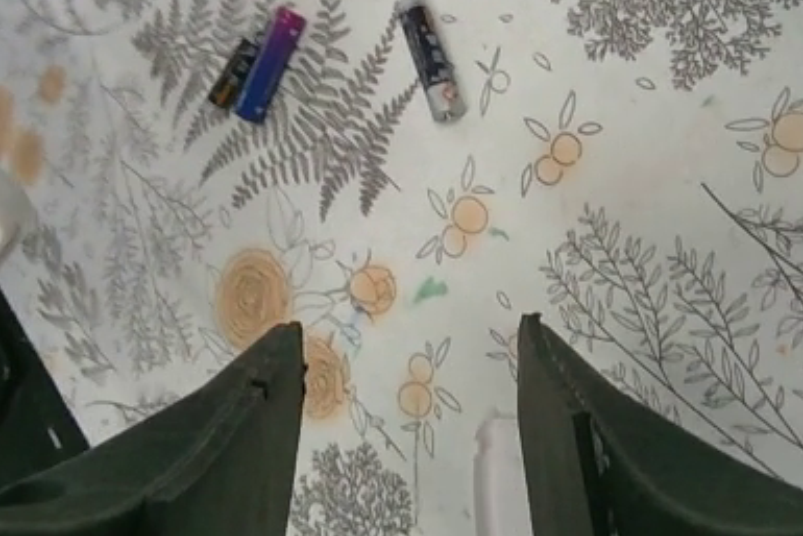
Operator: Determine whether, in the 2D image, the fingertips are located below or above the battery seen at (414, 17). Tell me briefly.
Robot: In the 2D image, the fingertips are below the battery seen at (414, 17).
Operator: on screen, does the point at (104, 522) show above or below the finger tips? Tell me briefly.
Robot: The point at (104, 522) appears below the finger tips in the image.
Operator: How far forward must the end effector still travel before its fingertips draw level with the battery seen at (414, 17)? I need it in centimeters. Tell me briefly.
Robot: Approx. 13.7 centimetres.
